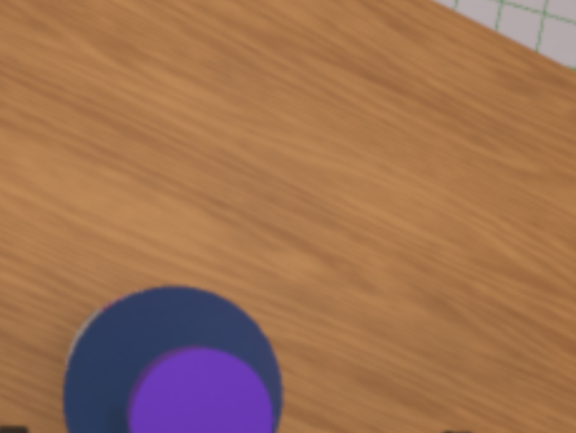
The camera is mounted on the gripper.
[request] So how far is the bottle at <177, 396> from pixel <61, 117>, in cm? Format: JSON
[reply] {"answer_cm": 18.0}
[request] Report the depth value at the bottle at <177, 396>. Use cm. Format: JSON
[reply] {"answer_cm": 15.5}
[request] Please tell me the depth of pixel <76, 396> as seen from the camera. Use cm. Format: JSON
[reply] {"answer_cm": 18.7}
